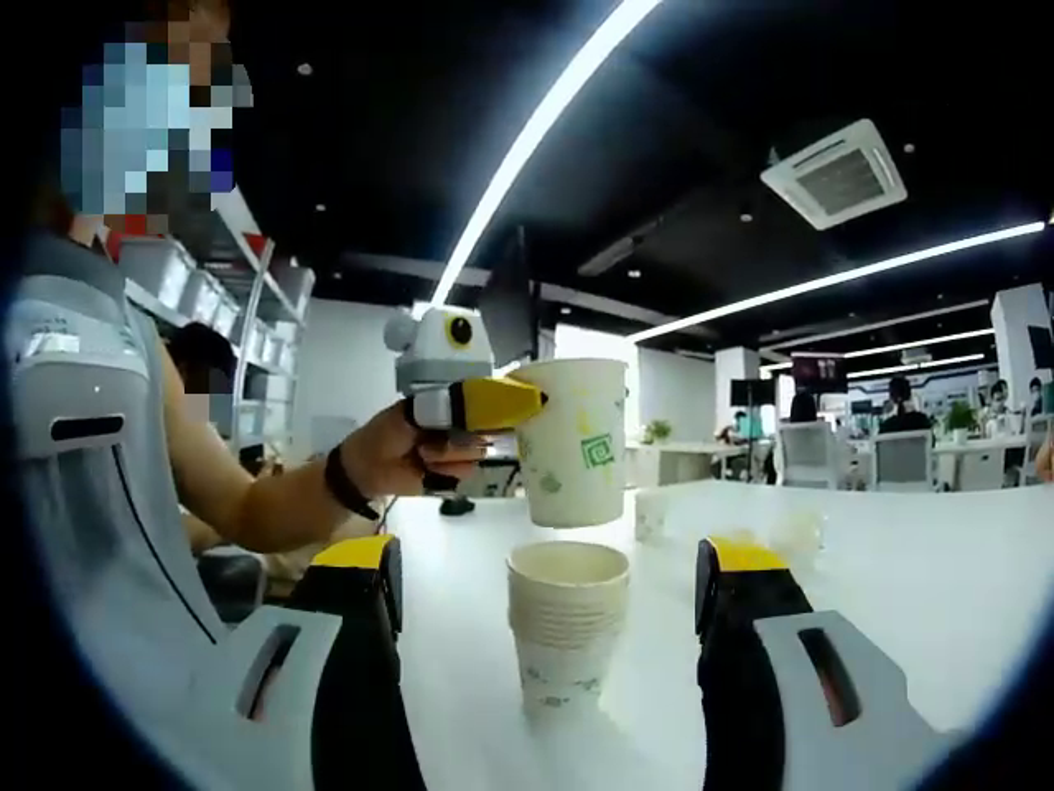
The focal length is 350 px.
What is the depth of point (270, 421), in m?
2.347
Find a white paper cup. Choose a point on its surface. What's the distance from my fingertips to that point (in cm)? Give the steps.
Where the fingertips would meet: at (572, 527), depth ≈ 12.8 cm
White paper cup: at (572, 444), depth ≈ 16.8 cm
Forward = object depth - fingertip depth = 16.8 - 12.8 = 4.0 cm
Right of the fingertips ≈ 0.3 cm
Down from the fingertips ≈ -2.7 cm
Straight-line distance = sqrt(forward^2 + right^2 + down^2) = sqrt(4.0^2 + 0.3^2 + (-2.7)^2) = 4.8 cm
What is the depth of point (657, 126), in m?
1.714
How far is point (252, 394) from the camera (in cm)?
261.6
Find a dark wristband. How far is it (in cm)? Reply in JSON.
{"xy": [341, 486], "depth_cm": 29.1}
